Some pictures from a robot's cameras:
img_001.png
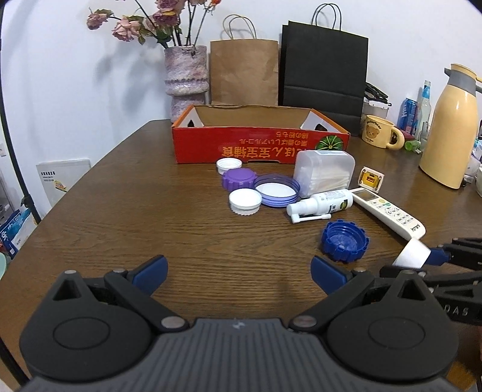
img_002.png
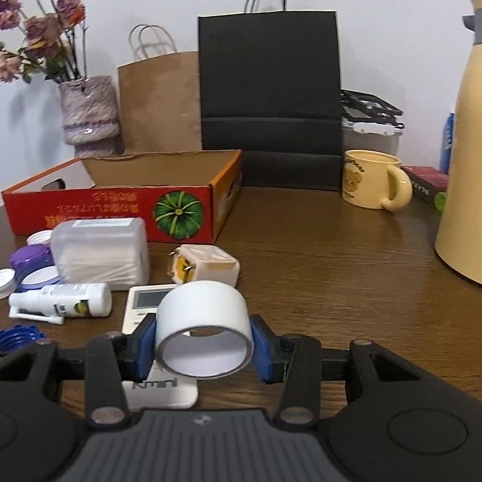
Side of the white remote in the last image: left.
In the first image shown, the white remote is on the right.
